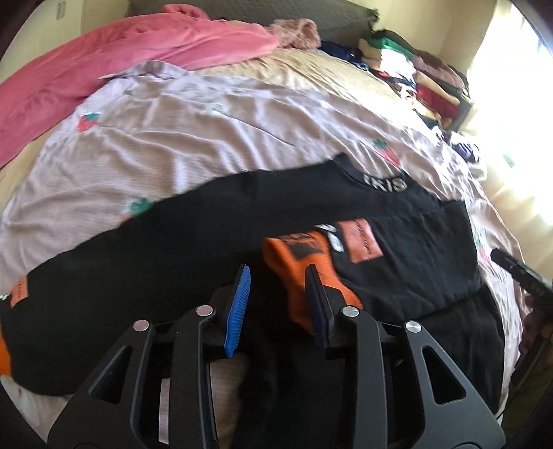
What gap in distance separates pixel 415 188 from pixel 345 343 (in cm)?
32.2

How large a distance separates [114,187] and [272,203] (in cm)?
17.4

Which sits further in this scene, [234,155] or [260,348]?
[234,155]

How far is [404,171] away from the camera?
303mm

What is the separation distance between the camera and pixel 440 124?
1.230m

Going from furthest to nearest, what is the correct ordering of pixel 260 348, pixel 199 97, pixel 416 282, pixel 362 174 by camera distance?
pixel 199 97 > pixel 362 174 > pixel 416 282 > pixel 260 348

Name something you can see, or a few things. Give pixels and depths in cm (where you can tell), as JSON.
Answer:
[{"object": "orange cuff", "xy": [304, 262]}, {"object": "black sweatshirt", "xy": [145, 255], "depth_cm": 14.4}]

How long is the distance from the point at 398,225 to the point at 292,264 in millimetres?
170

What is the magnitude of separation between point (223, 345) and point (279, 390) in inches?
3.34

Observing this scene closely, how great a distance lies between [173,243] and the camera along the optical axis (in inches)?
6.09

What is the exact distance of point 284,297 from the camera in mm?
151

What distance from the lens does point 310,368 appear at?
0.120 meters

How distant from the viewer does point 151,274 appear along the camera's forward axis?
13.6 centimetres

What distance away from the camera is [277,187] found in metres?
0.212

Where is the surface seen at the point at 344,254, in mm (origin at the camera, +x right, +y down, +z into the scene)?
(63, 32, 187)

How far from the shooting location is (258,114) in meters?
0.293

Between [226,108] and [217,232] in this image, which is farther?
[226,108]

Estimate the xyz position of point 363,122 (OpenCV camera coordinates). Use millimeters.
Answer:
(175, -197, 371)
